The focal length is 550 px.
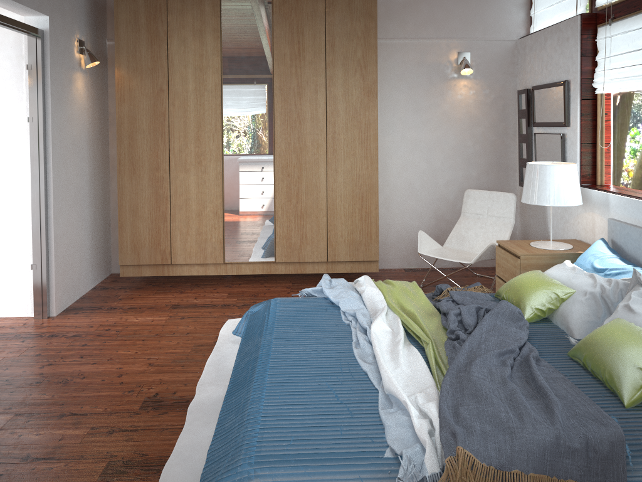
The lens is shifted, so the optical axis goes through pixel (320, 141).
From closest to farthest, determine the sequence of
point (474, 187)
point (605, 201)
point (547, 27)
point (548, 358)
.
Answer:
1. point (548, 358)
2. point (605, 201)
3. point (547, 27)
4. point (474, 187)

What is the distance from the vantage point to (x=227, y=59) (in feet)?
15.1

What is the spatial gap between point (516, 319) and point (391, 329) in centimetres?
61

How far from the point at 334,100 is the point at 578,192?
200cm

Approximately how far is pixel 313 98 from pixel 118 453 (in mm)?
2956

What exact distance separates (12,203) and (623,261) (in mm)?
4128

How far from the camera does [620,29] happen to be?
12.3 ft

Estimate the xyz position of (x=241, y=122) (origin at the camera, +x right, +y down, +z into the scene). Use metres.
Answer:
(-0.67, -0.16, 4.61)

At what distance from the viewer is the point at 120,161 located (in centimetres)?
458

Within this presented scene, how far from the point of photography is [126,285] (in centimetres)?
478

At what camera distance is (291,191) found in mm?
4630

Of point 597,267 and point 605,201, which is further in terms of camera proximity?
point 605,201

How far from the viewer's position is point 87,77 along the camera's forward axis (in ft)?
15.3

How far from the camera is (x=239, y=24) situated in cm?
459

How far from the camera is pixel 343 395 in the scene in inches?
86.0

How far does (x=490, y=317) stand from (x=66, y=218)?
3227 millimetres

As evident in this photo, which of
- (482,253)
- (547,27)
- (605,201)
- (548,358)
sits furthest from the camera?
(547,27)

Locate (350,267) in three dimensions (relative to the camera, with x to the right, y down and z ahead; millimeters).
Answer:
(256, 1075, 4696)

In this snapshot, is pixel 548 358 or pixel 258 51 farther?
pixel 258 51

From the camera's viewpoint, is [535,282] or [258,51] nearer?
[535,282]

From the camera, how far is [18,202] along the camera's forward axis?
399 centimetres

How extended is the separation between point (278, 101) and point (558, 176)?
2.24 m

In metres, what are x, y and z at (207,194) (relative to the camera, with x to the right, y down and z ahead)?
(-0.95, 0.45, 4.61)
